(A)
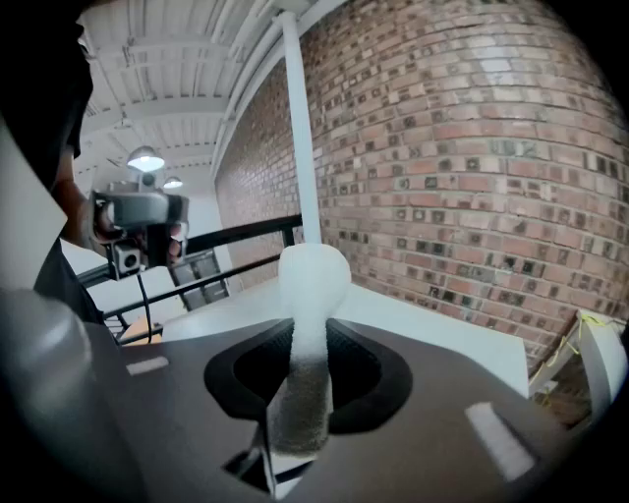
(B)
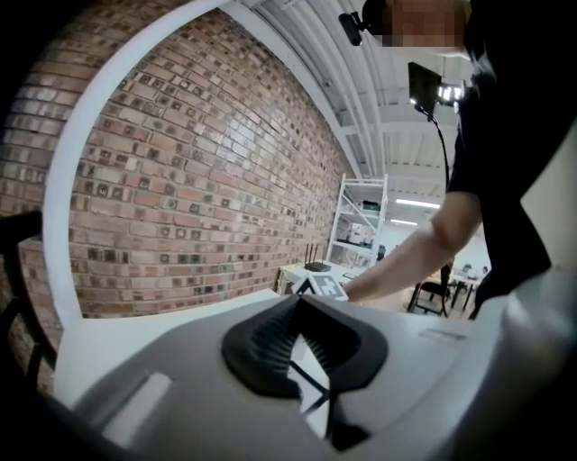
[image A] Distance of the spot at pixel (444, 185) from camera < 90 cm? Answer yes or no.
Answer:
yes
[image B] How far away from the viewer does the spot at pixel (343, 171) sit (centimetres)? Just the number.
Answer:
206.3
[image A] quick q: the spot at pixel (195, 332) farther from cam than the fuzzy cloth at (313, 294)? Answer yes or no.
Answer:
yes
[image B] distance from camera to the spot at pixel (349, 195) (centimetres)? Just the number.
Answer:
204.7
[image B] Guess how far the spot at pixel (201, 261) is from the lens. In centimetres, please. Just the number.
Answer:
59.9
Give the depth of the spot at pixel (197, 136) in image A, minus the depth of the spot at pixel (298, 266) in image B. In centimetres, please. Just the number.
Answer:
84.0
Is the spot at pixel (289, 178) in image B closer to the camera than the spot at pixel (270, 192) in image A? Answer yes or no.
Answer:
yes
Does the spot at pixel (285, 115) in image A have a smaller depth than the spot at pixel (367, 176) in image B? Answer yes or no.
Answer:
yes
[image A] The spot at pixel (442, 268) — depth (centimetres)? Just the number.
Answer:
44.3
